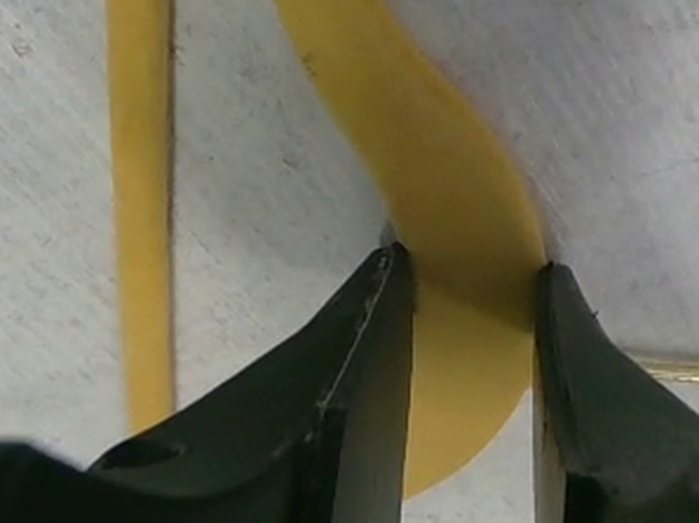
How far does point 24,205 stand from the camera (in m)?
0.153

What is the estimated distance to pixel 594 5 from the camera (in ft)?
0.381

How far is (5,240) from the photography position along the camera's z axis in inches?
6.26

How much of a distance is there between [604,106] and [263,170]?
5.2cm

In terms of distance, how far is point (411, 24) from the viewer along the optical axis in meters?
0.122

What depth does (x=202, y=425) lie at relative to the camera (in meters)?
0.082

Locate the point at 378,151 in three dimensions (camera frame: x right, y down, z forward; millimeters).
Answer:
(4, -16, 135)

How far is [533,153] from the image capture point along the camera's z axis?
13.4cm

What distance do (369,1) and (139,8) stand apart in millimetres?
31

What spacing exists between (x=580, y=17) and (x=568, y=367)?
5.0cm

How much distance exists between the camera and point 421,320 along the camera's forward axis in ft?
0.361

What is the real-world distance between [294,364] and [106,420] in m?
0.103

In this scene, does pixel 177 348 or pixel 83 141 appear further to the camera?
pixel 177 348

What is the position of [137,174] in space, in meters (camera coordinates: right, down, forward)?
(-0.031, -0.013, 0.145)

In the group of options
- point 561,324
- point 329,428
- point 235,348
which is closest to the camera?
point 329,428

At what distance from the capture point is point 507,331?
0.341 ft

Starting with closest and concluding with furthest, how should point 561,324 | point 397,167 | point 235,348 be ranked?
point 561,324 < point 397,167 < point 235,348

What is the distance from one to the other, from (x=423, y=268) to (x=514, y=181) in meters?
0.022

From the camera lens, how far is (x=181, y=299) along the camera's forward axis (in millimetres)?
164

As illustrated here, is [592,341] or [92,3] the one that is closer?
[592,341]

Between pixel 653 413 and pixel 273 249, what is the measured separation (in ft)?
0.280

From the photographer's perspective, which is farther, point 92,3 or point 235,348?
point 235,348

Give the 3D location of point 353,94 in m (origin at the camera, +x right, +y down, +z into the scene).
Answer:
(0.001, -0.023, 0.130)
